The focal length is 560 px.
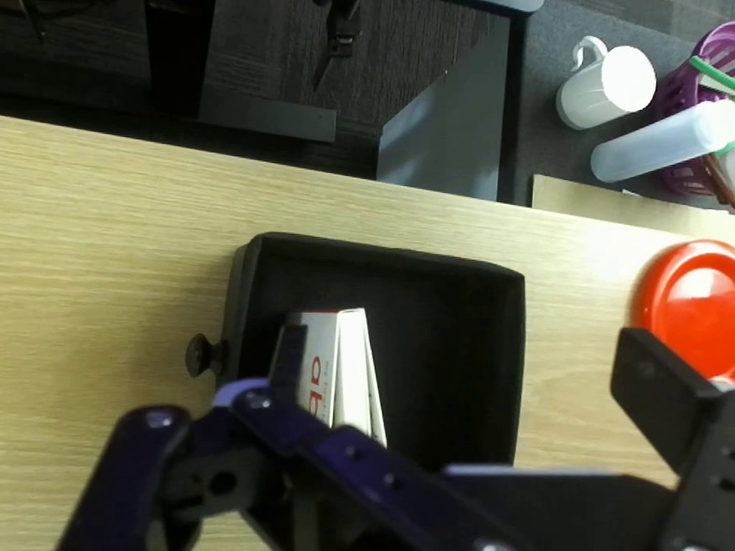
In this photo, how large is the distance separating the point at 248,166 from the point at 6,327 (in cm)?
16.4

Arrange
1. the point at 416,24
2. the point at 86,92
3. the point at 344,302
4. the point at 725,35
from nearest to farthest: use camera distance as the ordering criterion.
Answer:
the point at 344,302, the point at 725,35, the point at 86,92, the point at 416,24

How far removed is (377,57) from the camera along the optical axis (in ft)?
4.190

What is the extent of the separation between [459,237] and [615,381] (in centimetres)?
24.1

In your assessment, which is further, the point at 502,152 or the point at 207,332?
the point at 502,152

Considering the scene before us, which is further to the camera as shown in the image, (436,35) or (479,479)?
(436,35)

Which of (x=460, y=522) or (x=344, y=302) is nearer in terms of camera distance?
(x=460, y=522)

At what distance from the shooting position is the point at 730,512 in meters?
0.077

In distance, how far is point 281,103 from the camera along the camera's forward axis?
1.118m

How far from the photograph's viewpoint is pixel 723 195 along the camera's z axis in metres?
0.644

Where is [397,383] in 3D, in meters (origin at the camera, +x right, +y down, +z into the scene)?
(0.020, 0.071, 0.372)

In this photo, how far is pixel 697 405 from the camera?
124 millimetres

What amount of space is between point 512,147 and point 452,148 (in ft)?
0.580

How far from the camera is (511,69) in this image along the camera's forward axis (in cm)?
70.8

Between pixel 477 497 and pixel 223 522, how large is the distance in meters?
0.293

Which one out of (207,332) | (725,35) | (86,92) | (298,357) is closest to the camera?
(298,357)

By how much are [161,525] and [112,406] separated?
266 mm

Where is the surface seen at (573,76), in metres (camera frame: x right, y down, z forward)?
(0.249, -0.242, 0.686)

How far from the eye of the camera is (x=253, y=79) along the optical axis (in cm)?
117.9

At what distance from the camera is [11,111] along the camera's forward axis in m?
1.011

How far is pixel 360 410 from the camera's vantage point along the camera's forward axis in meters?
0.256

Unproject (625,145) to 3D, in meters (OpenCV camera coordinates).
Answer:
(0.306, -0.155, 0.673)

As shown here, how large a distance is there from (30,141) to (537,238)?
0.335m
